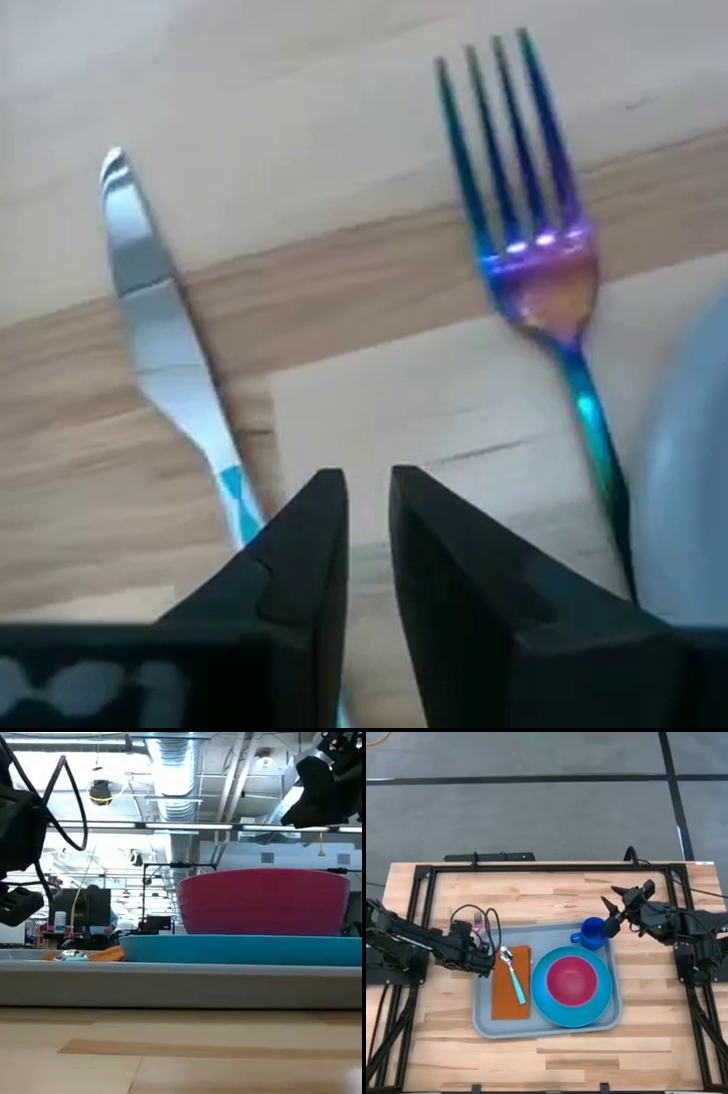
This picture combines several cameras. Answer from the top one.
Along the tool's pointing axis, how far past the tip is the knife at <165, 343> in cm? About 8.0 cm.
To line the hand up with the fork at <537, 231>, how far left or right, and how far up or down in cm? Right: 4.2 cm; up: 3.5 cm.
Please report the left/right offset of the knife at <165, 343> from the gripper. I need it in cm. Left: 5.1 cm.
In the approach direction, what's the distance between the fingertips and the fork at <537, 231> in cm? About 6.2 cm.
